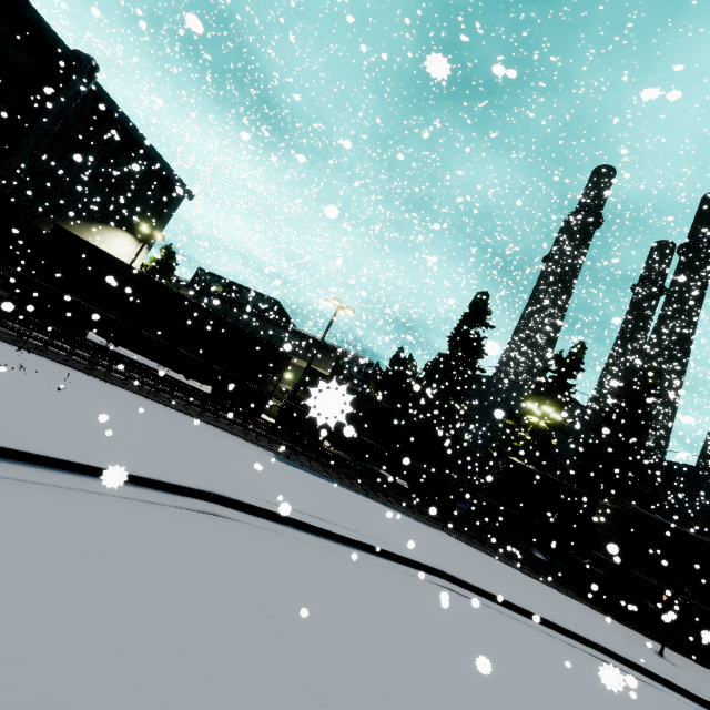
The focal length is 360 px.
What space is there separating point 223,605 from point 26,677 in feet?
6.72

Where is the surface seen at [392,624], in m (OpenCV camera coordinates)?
(0.61, 4.44, 5.86)

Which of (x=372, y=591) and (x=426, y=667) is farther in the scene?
(x=372, y=591)

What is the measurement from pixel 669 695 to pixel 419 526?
308 inches

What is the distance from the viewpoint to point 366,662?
4551 mm

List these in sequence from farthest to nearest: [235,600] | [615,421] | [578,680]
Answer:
[615,421] > [578,680] > [235,600]

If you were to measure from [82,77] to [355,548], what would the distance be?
107 feet

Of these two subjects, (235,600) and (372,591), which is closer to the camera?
(235,600)

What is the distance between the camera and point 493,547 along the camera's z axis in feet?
57.6

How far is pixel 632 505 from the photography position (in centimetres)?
1755

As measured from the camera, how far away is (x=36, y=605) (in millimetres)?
3062

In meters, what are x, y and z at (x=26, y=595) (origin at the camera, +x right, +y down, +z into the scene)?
(-2.88, 2.10, 3.11)

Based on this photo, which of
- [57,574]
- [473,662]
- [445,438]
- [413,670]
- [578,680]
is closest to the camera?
[57,574]

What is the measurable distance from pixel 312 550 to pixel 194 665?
4128 mm

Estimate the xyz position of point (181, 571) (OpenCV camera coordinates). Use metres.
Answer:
(-2.19, 2.74, 4.48)

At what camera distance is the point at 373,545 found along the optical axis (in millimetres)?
8562

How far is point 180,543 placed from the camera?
16.8 feet

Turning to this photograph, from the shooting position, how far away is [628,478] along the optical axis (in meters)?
27.6

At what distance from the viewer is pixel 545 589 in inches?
559

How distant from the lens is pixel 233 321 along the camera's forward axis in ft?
109

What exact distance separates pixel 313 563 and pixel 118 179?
35.2 metres

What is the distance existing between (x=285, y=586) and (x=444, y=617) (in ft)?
12.7

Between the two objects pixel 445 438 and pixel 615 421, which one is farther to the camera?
pixel 615 421
